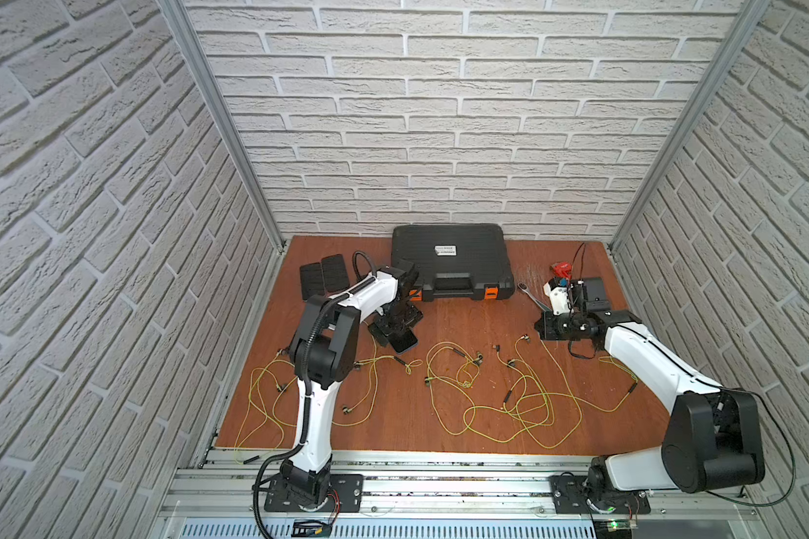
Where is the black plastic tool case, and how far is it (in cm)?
(446, 256), 109.9 cm
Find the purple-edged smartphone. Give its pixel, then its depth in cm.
(312, 277), 113.2 cm
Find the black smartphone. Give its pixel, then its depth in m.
(335, 278), 1.151 m
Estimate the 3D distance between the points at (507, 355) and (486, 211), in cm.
48.4
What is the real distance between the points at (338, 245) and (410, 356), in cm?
49.8
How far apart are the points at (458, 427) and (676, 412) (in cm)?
50.2
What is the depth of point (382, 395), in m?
0.898
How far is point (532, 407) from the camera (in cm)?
87.5
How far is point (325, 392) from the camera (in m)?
0.585
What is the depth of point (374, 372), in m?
0.935
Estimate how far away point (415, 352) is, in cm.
97.3
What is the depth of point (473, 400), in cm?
88.6
